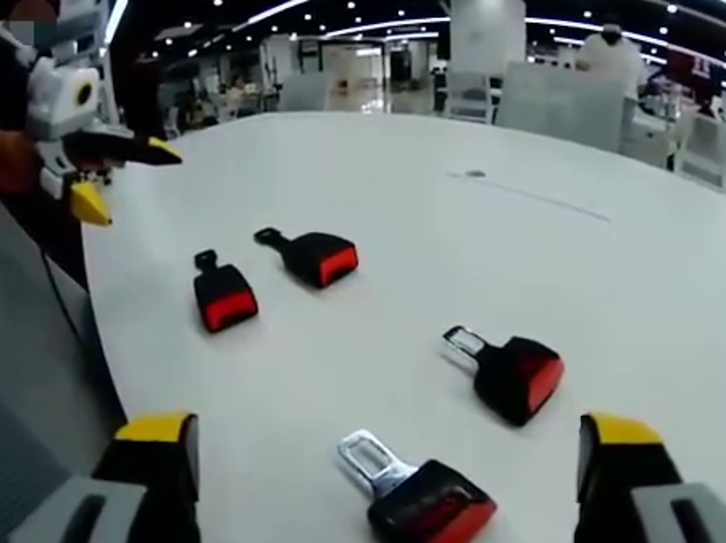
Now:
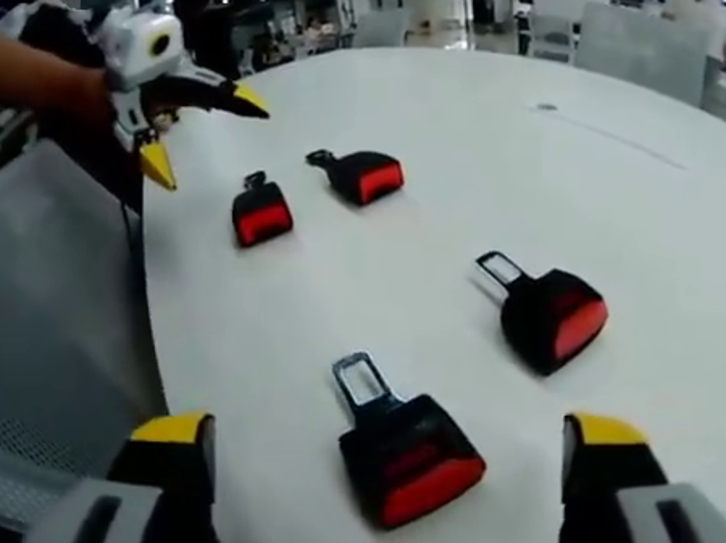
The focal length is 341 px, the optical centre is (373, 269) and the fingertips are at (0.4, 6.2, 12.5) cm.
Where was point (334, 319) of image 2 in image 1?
[323, 402]
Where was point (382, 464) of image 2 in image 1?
[414, 520]
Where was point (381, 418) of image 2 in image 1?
[398, 485]
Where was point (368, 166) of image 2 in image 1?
[326, 250]
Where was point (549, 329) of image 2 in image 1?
[522, 388]
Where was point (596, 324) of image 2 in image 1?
[556, 378]
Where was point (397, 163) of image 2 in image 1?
[353, 246]
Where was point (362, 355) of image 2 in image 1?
[363, 435]
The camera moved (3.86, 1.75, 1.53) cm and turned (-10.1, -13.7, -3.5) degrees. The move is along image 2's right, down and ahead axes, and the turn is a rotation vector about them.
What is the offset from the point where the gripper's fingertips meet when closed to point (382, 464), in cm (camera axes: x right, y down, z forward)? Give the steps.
Same point in image 1: (414, 520)
Lens distortion: significant, but it mostly cancels in the depth
With the camera's turn undone = (414, 520) rotated by (10.1, 13.7, 3.5) degrees = (479, 451)
Disparity in x = 479 − 382 = 97 px
Pixels from centre = 479 − 373 = 106 px
Depth = (focal length × move right − pixels from centre × move ahead) / disparity = (341 × 3.86 − 106 × 1.53) / 97 = (1316.26 − 162.18) / 97 = 1154.08 / 97 = 11.9 cm
Right of the camera ≈ 0.4 cm
Down from the camera ≈ 7.7 cm
From the fingertips = (right, down, depth) − fingertips = (0.4, 7.7, 11.9) − (0.4, 6.2, 12.5) = (0.0, 1.5, -0.6) cm
Between the fingers? maybe
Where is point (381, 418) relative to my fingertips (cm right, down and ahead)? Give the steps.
Same point in image 1: (398, 485)
Lens distortion: significant, but it mostly cancels in the depth
With the camera's turn undone = (398, 485) rotated by (10.1, 13.7, 3.5) degrees = (466, 419)
Disparity in x = 466 − 381 = 85 px
Pixels from centre = 466 − 373 = 93 px
Depth = (focal length × move right − pixels from centre × move ahead) / disparity = (341 × 3.86 − 93 × 1.53) / 85 = (1316.26 − 142.29) / 85 = 1173.97 / 85 = 13.8 cm
Right of the camera ≈ 0.3 cm
Down from the camera ≈ 6.5 cm
From the fingertips = (right, down, depth) − fingertips = (0.3, 6.5, 13.8) − (0.4, 6.2, 12.5) = (-0.1, 0.3, 1.3) cm
Between the fingers? maybe
